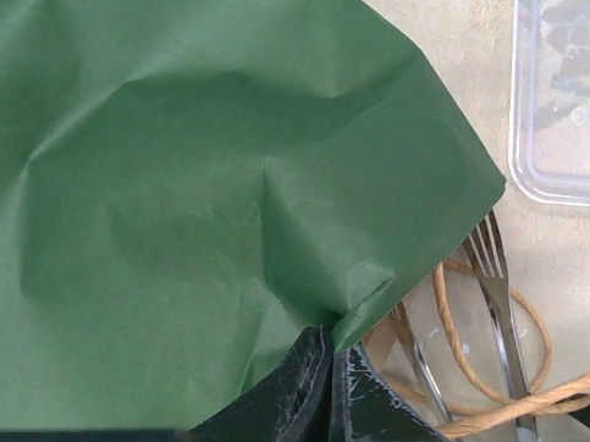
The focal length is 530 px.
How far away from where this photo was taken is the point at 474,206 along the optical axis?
0.20m

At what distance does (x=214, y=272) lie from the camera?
10.00 inches

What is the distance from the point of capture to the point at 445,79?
0.31 metres

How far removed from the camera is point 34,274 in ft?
0.89

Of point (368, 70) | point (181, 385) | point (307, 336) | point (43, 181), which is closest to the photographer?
point (307, 336)

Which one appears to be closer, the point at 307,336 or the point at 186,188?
the point at 307,336

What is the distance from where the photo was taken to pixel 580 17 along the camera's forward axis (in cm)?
31.4

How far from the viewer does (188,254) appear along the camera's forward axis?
0.847 feet

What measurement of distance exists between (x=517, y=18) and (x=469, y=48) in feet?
0.12

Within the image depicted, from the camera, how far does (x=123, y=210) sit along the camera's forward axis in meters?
0.27

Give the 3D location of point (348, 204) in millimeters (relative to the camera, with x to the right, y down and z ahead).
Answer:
(21, -6, 199)

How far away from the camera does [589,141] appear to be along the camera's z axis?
0.31 m

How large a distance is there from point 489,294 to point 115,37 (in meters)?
0.24

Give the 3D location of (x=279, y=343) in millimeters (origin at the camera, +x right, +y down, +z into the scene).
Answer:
(-6, 52, 224)

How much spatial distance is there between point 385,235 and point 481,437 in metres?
0.18

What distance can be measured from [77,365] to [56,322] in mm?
23

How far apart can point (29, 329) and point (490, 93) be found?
281 millimetres

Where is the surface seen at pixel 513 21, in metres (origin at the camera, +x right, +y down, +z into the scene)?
(0.134, -0.122, 0.313)

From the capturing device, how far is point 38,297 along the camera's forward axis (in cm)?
26.9

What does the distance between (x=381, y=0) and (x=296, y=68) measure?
0.367ft

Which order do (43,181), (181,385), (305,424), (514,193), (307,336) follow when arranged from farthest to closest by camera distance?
(514,193) → (43,181) → (181,385) → (307,336) → (305,424)

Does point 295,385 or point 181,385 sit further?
point 181,385
